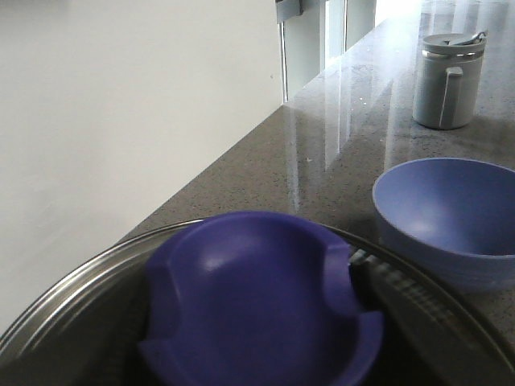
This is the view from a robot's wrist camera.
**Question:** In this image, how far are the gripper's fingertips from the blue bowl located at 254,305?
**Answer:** approx. 0.7 cm

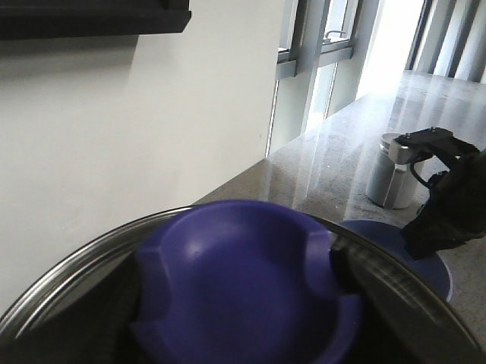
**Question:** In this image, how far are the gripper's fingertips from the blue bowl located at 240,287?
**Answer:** approx. 1.7 cm

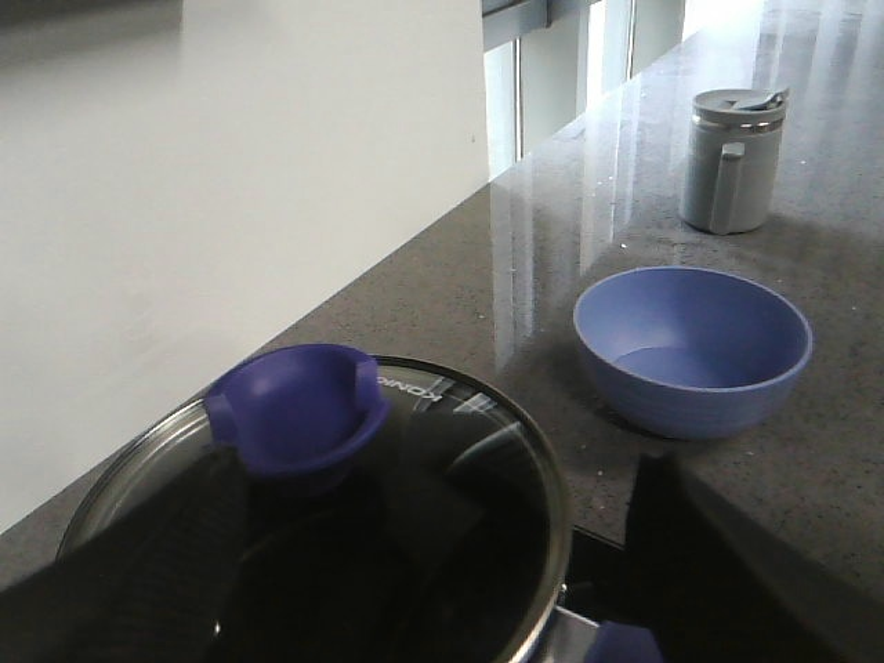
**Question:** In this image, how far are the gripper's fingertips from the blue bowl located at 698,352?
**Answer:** approx. 43.8 cm

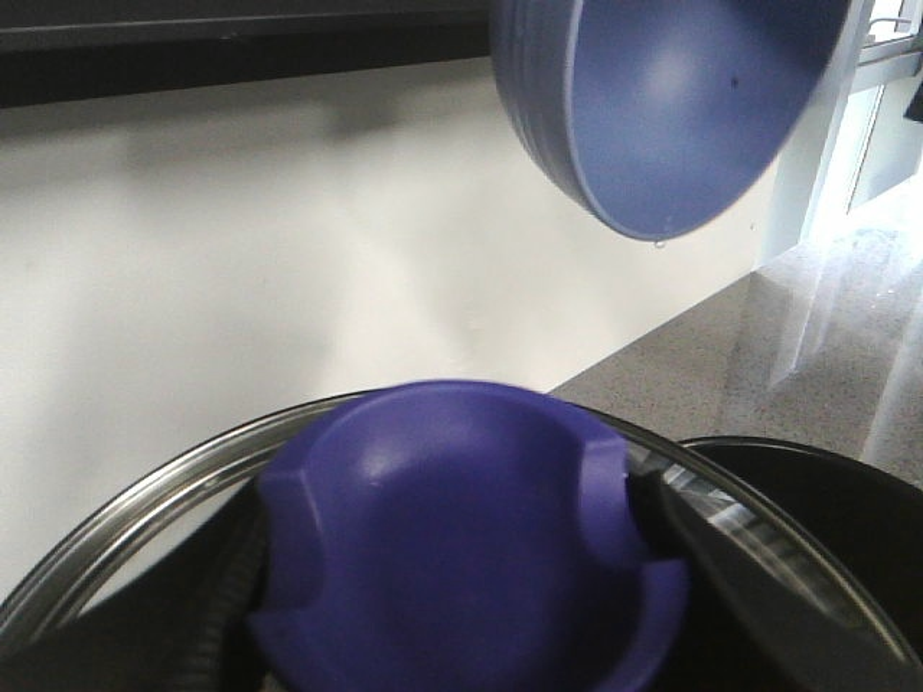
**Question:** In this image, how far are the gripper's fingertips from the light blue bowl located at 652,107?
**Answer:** approx. 24.9 cm

